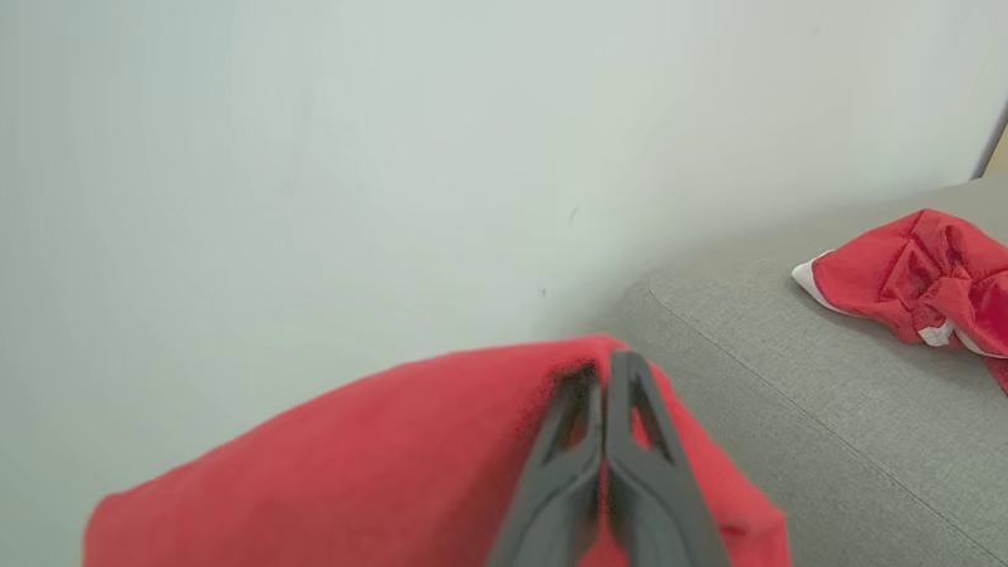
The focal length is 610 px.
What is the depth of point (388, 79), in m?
0.48
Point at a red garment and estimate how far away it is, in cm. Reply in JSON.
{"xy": [923, 275], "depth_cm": 54.6}
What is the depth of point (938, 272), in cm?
53.8
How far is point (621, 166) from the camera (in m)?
0.69
